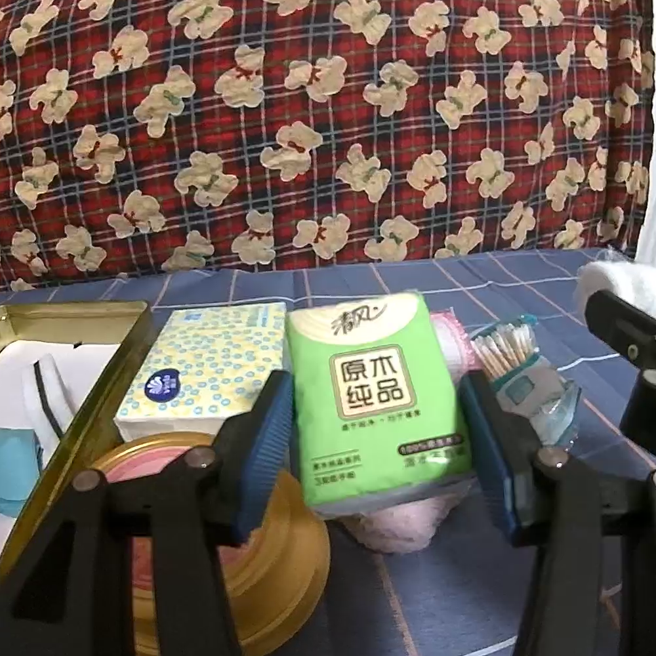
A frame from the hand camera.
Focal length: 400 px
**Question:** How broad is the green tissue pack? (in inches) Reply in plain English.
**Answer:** Side to side, the width of the green tissue pack is about 1.8 inches.

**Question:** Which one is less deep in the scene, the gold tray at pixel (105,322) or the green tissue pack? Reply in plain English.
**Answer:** Between the gold tray at pixel (105,322) and the green tissue pack, the one closer to the camera is the green tissue pack.

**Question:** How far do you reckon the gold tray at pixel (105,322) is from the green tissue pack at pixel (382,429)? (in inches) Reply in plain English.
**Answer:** Measured point to point, the gold tray at pixel (105,322) and the green tissue pack at pixel (382,429) are 12.3 inches apart.

